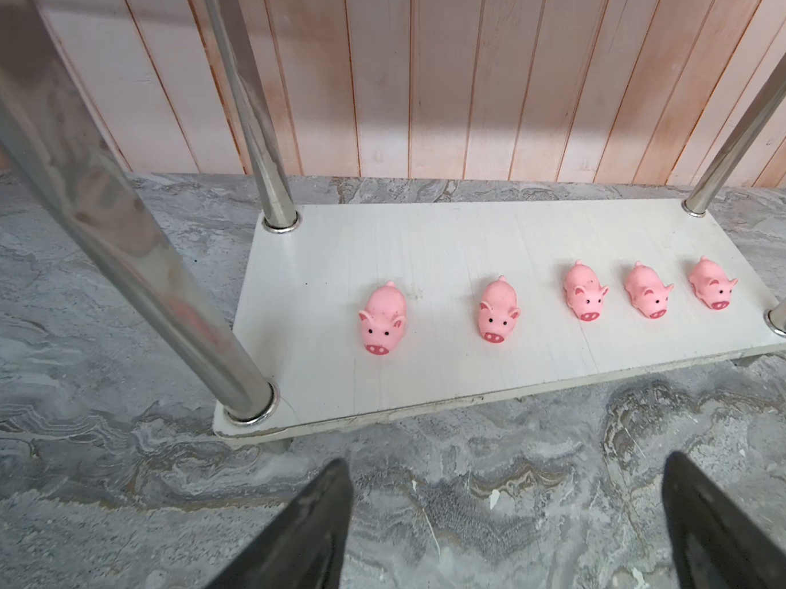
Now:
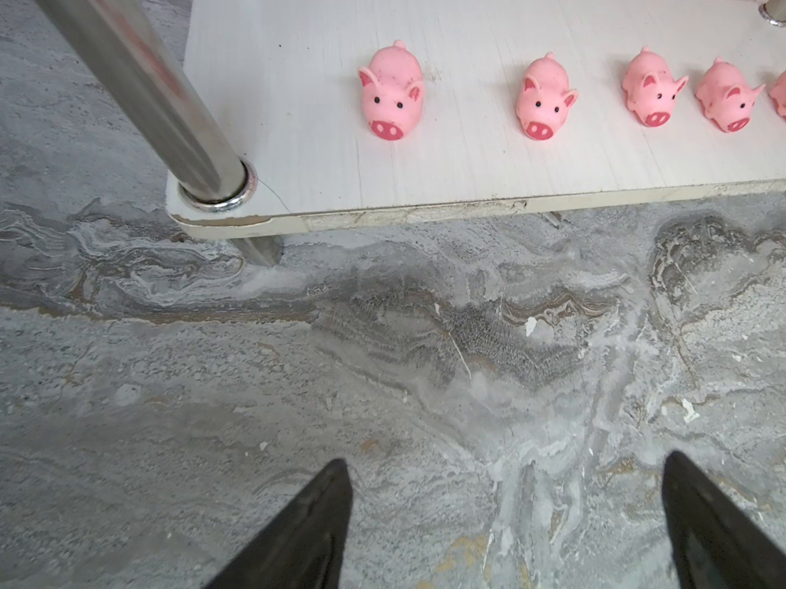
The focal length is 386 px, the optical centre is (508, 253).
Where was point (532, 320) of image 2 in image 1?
[495, 492]
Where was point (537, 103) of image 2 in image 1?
[490, 320]
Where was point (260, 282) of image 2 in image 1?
[271, 468]
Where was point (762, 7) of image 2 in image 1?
[684, 203]
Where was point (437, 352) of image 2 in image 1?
[412, 528]
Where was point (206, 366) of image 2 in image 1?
[221, 551]
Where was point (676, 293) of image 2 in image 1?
[626, 458]
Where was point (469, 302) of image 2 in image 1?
[442, 477]
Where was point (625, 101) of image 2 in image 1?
[566, 300]
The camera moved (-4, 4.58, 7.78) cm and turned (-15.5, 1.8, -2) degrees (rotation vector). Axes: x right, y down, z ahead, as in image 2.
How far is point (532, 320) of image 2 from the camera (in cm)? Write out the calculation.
Same point in image 1: (495, 492)
Lens distortion: small, but non-square pixels can throw off triangulation
Estimated depth ~ 25.5 cm
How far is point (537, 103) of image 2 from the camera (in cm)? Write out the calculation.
Same point in image 1: (490, 320)
Lens distortion: small, but non-square pixels can throw off triangulation
Estimated depth ~ 21.9 cm
